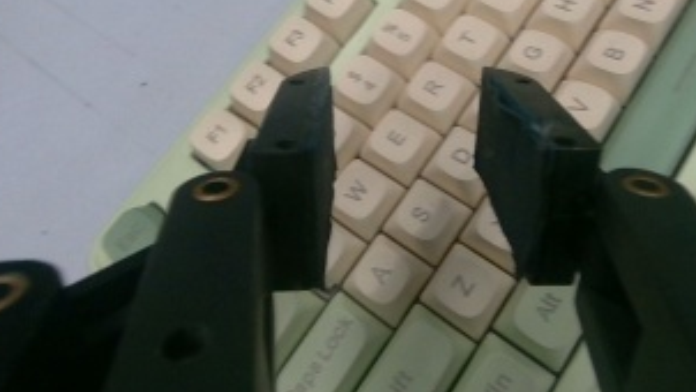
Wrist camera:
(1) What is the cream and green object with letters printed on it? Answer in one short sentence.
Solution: It is a computer keyboard.
(2) Does the letter keys near 434,84 measure less than 1.2 in from side to side? Reply YES or NO.
Solution: YES.
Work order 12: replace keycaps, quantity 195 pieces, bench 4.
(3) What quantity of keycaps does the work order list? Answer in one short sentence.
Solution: The work order lists 195 keycaps.
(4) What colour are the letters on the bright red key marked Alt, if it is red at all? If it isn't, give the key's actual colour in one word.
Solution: Green
(5) Distance of the letter keys near 434,84 from the lens? Roughly is fine. Answer in a sentence.
Solution: It's roughly 6 in from the lens.
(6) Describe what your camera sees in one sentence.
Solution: My black gripper fingers are open above a keyboard with cream and green keys, which rests on a pale surface.
